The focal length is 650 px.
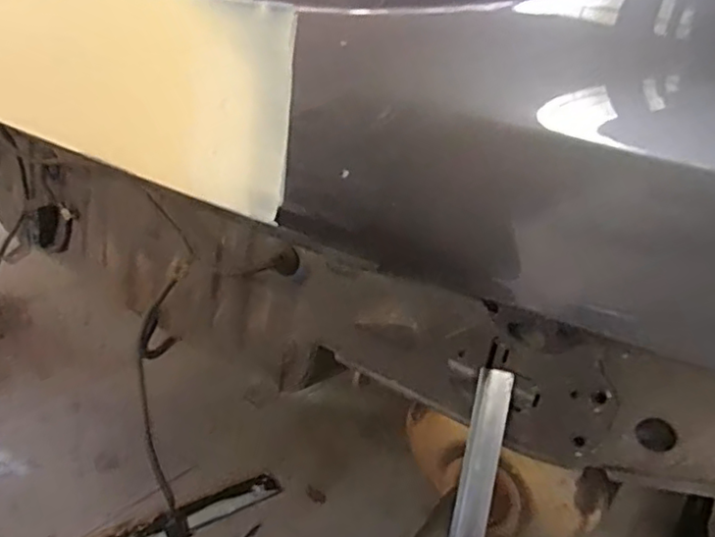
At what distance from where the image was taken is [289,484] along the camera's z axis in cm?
110.2

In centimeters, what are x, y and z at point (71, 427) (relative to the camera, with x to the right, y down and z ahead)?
(-50.3, 27.9, 112.0)

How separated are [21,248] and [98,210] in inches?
8.91

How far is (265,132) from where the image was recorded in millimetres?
429

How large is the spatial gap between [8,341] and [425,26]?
125.6 cm

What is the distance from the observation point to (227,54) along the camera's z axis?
43.1cm

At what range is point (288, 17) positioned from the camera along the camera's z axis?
0.399m

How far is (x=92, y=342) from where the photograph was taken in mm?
1361

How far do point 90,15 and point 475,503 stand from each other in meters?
0.507

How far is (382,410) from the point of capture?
1272 mm

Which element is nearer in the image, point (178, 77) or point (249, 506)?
point (178, 77)

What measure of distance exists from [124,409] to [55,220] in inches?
18.46

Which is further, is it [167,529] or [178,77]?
[167,529]

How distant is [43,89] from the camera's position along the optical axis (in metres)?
0.579

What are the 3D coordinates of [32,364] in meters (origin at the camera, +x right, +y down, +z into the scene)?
(-0.646, 0.191, 1.267)

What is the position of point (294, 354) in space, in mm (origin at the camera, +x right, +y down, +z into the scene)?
(-67, 91, 683)

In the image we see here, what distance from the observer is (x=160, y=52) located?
1.538ft

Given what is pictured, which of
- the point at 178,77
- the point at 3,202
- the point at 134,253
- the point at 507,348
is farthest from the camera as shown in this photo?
the point at 3,202

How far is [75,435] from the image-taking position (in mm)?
1102

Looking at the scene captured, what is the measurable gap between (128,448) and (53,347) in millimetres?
361

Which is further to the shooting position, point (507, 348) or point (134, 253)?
point (134, 253)

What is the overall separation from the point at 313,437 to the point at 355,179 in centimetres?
87.6

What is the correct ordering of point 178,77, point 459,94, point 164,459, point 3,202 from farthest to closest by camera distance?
point 164,459 → point 3,202 → point 178,77 → point 459,94
